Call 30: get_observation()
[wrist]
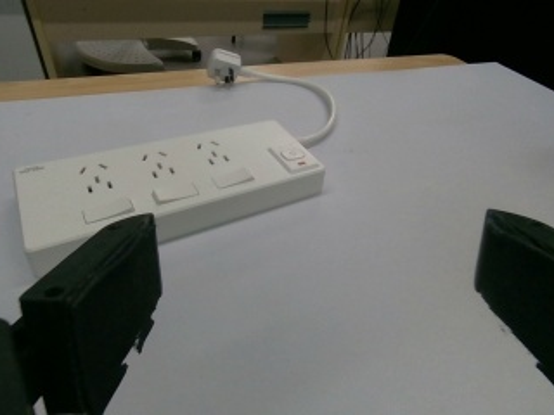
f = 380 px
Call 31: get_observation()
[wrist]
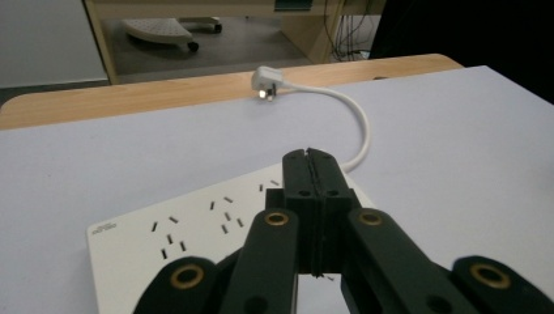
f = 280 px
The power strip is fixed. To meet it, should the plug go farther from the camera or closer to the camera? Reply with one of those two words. closer
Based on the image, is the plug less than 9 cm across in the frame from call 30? Yes.
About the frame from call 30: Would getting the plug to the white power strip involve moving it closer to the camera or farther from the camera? closer
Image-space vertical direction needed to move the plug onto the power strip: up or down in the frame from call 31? down
